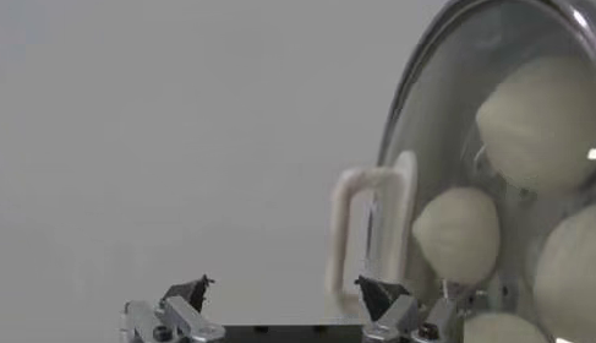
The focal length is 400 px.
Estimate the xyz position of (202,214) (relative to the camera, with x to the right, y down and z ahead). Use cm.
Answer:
(-13.4, 6.1, 55.2)

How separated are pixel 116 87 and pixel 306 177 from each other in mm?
292

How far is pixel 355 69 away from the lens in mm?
587

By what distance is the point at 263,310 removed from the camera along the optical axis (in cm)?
55.6

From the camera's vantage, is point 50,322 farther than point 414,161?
Yes

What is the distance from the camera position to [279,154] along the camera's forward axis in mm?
569

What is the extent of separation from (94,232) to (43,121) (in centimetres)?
16.8

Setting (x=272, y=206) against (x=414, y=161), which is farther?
(x=272, y=206)

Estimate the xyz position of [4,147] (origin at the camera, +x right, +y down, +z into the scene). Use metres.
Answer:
(-0.405, -0.034, 0.521)

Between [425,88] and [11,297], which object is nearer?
[425,88]

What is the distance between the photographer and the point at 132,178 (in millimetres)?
542

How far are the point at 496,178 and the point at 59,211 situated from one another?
527 mm

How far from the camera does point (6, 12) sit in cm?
52.6

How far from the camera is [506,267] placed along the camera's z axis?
28.2 cm

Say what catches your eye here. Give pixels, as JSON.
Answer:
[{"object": "baozi", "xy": [546, 119]}, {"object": "cover", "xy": [506, 38]}]

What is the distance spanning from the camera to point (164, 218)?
1.790 ft

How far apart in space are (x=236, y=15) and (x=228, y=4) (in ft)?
0.063

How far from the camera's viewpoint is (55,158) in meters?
0.530
